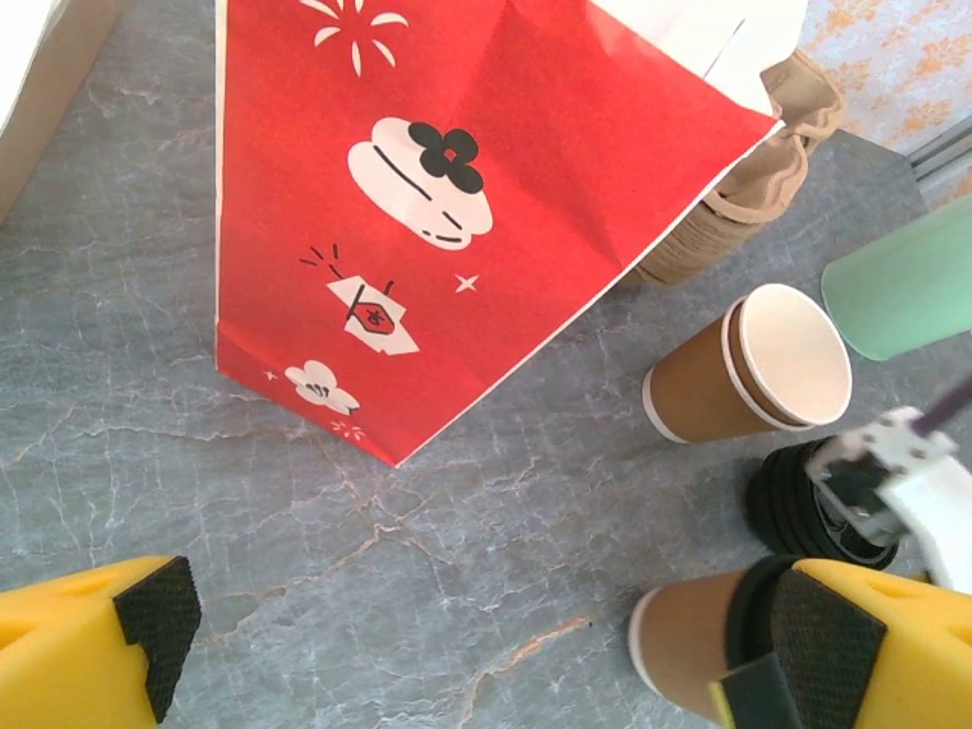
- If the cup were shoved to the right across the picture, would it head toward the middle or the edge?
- The edge
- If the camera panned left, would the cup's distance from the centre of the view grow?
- Yes
